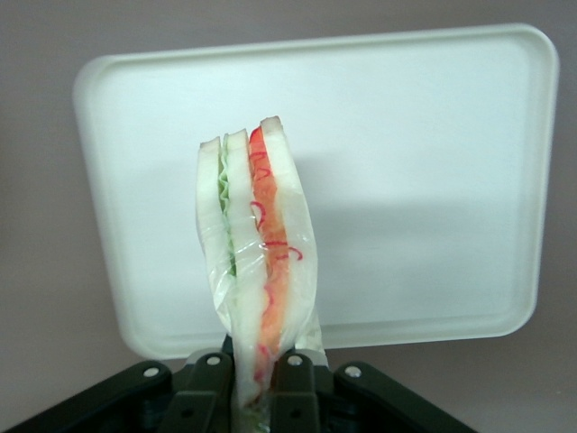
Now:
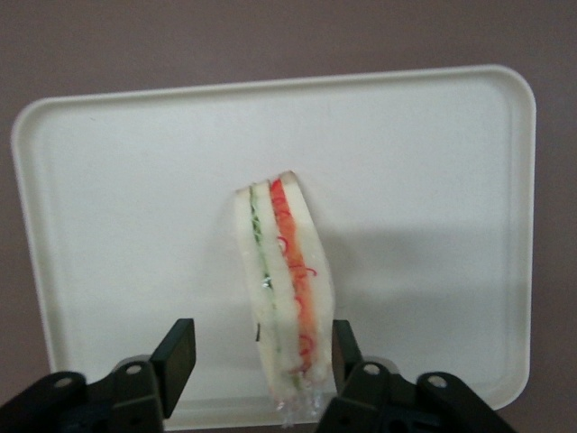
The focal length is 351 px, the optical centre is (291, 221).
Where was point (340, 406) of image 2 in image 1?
on the gripper
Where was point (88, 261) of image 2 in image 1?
[149, 207]
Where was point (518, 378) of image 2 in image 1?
[526, 309]
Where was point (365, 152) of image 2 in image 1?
[400, 108]
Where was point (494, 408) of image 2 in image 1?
[502, 335]
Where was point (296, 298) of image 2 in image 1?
moved
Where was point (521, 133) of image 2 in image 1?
[542, 91]
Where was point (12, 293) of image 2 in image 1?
[81, 237]
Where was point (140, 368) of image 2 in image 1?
on the gripper
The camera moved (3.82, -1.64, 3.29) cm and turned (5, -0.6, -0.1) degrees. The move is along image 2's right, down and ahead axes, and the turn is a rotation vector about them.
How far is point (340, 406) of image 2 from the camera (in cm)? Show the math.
In image 1: it moves with the camera, so can't triangulate
Estimated depth ≈ 8.9 cm
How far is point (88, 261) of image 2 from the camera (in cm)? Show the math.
In image 1: (149, 207)
Lens distortion: small
Corrected for the turn = (149, 207) rotated by (-5, 0.6, 0.1) degrees = (153, 237)
Parallax in x = 153 − 88 = 65 px
Pixels from centre = 153 − 291 = -138 px
Depth = (focal length × move right − pixels from centre × move ahead) / parallax = (351 × 3.82 − (-138) × 3.29) / 65 = (1340.82 − (-454.02)) / 65 = 1794.84 / 65 = 27.6 cm
